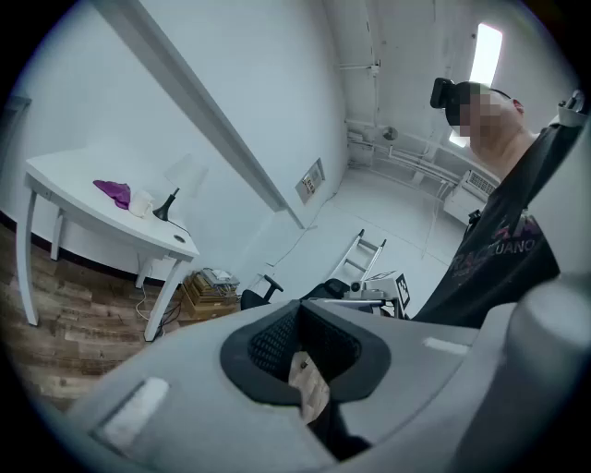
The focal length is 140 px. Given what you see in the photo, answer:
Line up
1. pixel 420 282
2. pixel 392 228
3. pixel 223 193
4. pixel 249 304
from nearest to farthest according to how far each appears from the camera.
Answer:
1. pixel 249 304
2. pixel 223 193
3. pixel 420 282
4. pixel 392 228

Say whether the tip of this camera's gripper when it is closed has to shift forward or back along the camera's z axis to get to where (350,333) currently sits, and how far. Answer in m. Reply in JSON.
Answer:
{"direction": "back", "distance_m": 0.051}

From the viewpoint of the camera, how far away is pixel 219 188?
1060 millimetres

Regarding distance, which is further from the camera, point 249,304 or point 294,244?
point 294,244

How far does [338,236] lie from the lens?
2.120 m

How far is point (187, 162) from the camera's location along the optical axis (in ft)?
1.762

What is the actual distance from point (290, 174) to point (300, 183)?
0.273 meters

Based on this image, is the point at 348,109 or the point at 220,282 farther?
the point at 348,109

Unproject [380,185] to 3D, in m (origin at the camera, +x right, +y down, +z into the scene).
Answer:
(1.497, -0.858, 2.234)

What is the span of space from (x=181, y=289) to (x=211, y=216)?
782 millimetres

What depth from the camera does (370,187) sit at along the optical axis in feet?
7.501

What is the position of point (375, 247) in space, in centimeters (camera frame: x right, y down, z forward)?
(107.0, 20.0, 178.0)

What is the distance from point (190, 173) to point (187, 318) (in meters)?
1.161

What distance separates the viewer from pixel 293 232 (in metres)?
2.148

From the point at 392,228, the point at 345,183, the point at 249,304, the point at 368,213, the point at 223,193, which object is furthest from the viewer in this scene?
the point at 345,183

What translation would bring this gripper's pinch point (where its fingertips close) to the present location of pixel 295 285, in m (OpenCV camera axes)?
(-0.051, 0.729, 1.899)

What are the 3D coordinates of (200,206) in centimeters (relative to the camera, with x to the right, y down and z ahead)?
(-79.2, -21.5, 99.7)

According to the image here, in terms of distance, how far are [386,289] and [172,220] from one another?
3.244 feet

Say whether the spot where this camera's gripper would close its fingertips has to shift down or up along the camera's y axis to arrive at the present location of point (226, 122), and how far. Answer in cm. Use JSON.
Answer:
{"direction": "up", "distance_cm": 81.8}

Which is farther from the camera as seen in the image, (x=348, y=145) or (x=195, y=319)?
(x=348, y=145)

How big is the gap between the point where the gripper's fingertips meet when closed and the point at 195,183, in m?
0.789

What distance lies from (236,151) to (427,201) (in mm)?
2854

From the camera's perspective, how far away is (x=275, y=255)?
81.03 inches

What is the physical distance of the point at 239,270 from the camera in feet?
5.408

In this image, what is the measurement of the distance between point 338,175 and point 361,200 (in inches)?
23.51

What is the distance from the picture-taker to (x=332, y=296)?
4.241 ft

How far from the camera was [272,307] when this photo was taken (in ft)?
0.308
